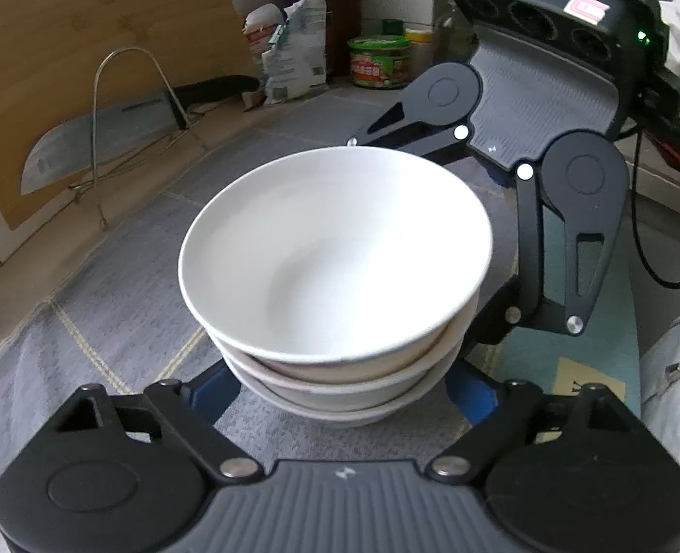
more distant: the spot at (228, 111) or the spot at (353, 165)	The spot at (228, 111).
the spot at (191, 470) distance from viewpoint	2in.
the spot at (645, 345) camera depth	22in.
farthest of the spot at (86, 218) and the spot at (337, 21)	The spot at (337, 21).
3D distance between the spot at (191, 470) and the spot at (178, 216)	11in.
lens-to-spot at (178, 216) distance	11in.
